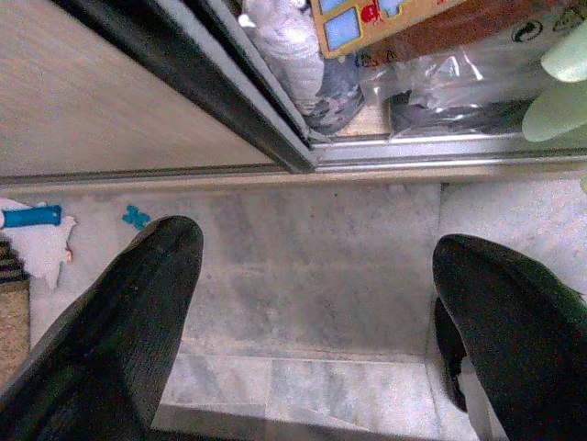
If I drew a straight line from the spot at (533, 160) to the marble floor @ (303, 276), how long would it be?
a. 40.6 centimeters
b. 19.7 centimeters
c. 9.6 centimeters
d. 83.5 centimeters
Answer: a
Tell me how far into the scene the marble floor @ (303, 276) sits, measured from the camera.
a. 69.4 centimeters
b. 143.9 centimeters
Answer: a
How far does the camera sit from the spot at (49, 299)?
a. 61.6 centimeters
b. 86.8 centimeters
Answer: b
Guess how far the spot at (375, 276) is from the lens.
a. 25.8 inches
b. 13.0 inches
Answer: a
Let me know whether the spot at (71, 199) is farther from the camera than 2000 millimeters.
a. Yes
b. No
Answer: b
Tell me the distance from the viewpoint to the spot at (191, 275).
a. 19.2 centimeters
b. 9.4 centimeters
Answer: b
